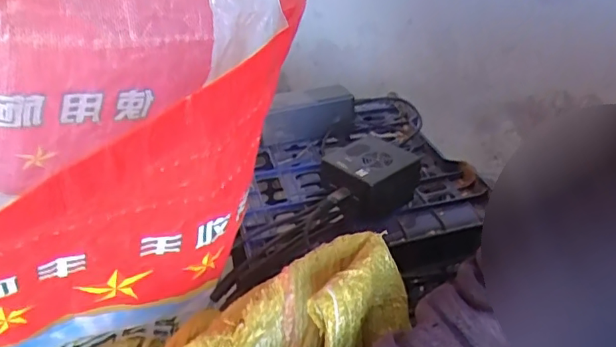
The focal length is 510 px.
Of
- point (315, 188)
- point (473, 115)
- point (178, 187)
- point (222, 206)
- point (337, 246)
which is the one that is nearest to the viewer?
point (178, 187)

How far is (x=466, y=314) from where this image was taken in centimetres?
27.4

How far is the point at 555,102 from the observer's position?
0.824 meters

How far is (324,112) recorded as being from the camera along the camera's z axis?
654 millimetres

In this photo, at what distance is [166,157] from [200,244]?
0.112 metres

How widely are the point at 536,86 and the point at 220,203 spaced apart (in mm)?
689

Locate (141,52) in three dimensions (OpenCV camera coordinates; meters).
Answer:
(-0.115, -0.083, 0.351)

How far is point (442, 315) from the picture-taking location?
0.955ft

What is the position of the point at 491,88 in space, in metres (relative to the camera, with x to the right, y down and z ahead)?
(0.325, -0.151, 0.905)

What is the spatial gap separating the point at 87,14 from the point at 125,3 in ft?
0.093

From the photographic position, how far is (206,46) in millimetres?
400

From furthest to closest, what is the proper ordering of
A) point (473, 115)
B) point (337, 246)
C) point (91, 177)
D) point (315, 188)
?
point (473, 115), point (315, 188), point (337, 246), point (91, 177)

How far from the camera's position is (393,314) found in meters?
0.356

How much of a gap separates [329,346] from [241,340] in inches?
2.13

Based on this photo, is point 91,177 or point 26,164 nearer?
point 91,177

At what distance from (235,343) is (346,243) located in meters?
0.113

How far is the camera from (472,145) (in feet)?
3.090

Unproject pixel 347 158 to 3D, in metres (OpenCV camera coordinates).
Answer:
(0.041, -0.016, 0.533)

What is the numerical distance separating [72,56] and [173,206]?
11.3 centimetres

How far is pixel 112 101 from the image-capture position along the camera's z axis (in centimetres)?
35.6

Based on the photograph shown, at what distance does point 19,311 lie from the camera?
0.321 m

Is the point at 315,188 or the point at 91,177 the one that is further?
the point at 315,188
